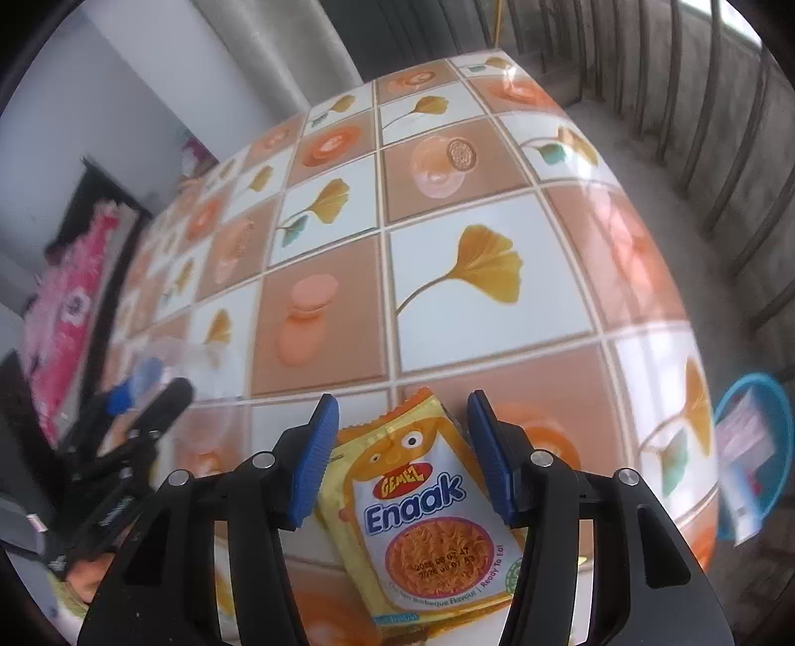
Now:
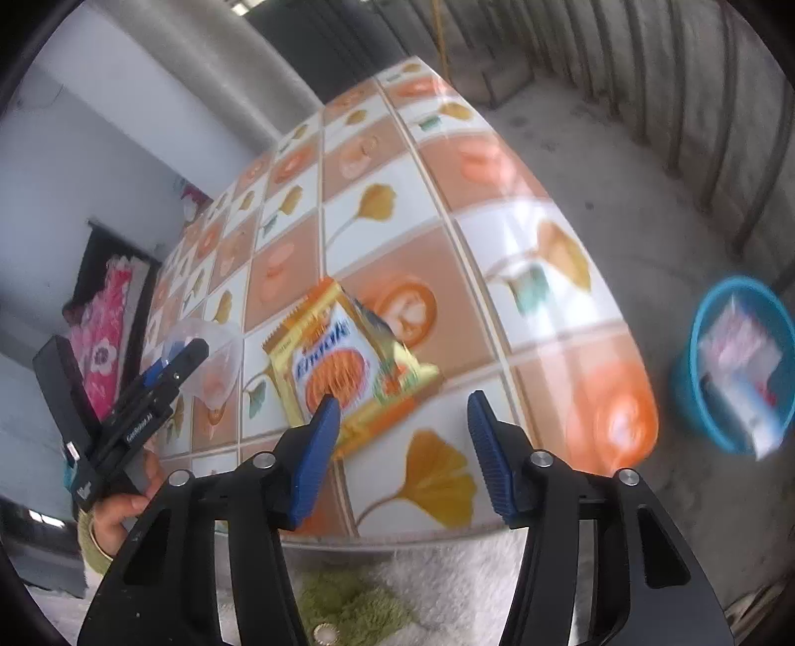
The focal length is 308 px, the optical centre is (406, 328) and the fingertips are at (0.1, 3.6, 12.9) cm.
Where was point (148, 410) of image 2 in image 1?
[125, 494]
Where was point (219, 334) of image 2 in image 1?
[211, 378]
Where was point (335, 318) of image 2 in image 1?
[436, 461]
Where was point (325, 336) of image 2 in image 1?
[421, 491]
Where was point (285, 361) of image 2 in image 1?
[337, 485]
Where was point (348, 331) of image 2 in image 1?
[461, 490]
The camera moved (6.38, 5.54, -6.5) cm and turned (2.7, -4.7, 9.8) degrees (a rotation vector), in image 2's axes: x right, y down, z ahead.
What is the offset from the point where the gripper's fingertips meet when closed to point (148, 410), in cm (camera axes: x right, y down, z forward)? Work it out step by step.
In image 1: (125, 494)
Lens distortion: too large to triangulate
Depth by eye ≈ 14.4 cm
Right of the camera ≈ -17.1 cm
Down from the camera ≈ 5.4 cm
Offset = (right, down, depth) - fingertips = (-17.1, 5.4, 14.4) - (0.1, 3.6, 12.9) = (-17.2, 1.8, 1.5) cm
Is that point where the fingertips would close? no
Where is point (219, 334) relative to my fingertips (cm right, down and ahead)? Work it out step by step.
In image 1: (211, 378)
Lens distortion: too large to triangulate
Depth by eye ≈ 22.4 cm
Right of the camera ≈ -15.8 cm
Down from the camera ≈ 0.5 cm
Offset = (right, down, depth) - fingertips = (-15.8, 0.5, 22.4) - (0.1, 3.6, 12.9) = (-15.9, -3.1, 9.5) cm
Is that point where the fingertips would close? no
